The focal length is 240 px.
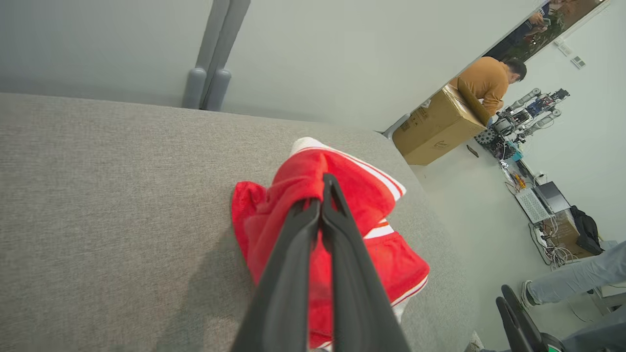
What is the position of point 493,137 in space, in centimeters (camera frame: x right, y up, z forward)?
(154.4, 26.7, 199.2)

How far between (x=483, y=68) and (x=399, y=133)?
94.8cm

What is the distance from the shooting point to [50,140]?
0.202m

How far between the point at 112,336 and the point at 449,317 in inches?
17.22

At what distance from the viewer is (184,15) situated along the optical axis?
410mm

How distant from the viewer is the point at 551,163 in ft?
6.660

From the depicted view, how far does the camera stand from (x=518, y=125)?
2014 mm

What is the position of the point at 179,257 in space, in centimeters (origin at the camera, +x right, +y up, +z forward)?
(-12.0, -8.1, 21.5)

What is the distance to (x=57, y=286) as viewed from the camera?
6.18 inches

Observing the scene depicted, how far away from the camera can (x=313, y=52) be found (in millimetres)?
594

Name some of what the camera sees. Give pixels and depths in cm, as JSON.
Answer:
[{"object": "cardboard box", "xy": [437, 127], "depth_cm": 101.4}, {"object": "person", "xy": [489, 80], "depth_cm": 153.4}]

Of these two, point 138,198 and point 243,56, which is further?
point 243,56

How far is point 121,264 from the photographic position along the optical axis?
185 mm

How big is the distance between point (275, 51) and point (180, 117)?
343mm

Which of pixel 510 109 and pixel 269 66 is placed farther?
pixel 510 109

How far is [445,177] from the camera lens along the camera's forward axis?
1388 mm

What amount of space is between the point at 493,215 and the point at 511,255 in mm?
251

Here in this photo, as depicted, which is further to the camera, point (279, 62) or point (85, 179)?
point (279, 62)
